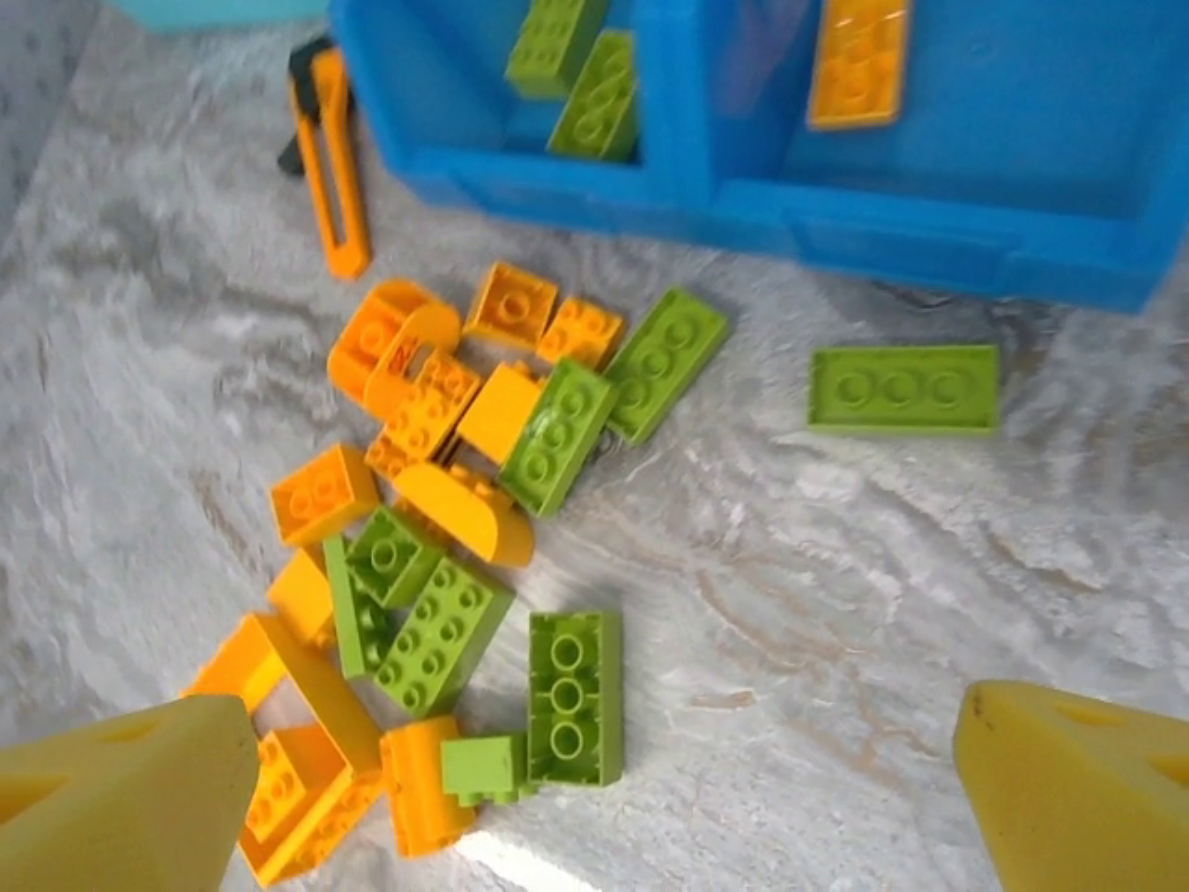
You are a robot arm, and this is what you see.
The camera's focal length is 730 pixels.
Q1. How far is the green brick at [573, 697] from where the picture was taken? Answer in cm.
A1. roughly 28.3 cm

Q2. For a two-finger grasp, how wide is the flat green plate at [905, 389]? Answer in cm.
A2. roughly 3.2 cm

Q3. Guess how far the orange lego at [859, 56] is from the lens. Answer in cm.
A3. roughly 28.7 cm

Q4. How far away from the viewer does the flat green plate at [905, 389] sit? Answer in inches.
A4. roughly 10.4 in

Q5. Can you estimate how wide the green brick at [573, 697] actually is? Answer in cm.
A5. roughly 3.6 cm

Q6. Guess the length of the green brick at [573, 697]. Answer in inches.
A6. roughly 2.5 in

